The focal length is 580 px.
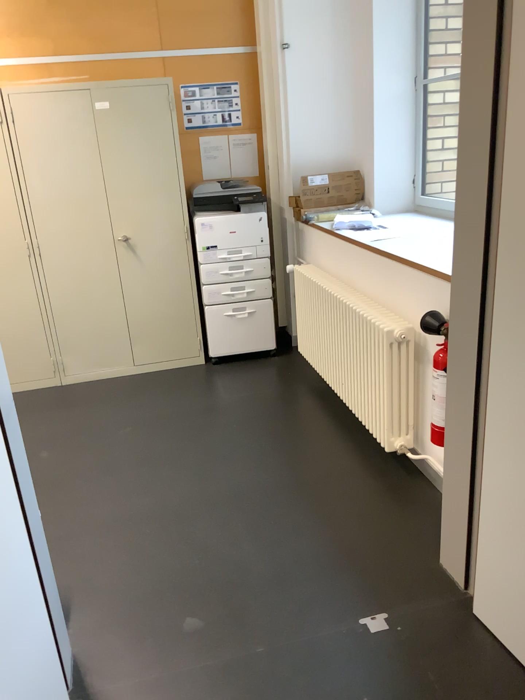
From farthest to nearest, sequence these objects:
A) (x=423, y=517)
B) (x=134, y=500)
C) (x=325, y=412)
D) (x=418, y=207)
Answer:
(x=418, y=207) → (x=325, y=412) → (x=134, y=500) → (x=423, y=517)

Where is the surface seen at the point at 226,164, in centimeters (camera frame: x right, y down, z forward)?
(-26, -133, 433)

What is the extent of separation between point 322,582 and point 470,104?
1.60 meters

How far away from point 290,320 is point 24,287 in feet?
6.02

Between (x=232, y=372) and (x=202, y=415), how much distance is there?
2.16ft

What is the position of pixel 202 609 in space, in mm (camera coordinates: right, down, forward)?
(-200, 909, 1975)

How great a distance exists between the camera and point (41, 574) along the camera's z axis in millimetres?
1510

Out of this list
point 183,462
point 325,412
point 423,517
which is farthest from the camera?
point 325,412

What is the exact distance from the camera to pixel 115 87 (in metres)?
3.53

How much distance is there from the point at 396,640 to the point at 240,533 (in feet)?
2.51

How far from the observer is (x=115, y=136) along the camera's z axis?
3619 mm

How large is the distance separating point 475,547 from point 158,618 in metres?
1.06

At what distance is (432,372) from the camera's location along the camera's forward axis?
225cm

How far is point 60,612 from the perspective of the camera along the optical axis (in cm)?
185

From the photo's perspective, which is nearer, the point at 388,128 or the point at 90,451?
the point at 90,451

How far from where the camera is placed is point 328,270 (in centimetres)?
354

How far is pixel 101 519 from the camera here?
250 centimetres

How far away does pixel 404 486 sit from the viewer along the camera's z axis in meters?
2.57

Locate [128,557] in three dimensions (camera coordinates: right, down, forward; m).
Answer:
(-0.52, 0.84, 2.26)

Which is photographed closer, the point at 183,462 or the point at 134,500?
the point at 134,500

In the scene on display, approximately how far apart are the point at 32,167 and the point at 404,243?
2.29 m

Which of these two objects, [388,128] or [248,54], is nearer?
[388,128]

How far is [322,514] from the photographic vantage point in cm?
244
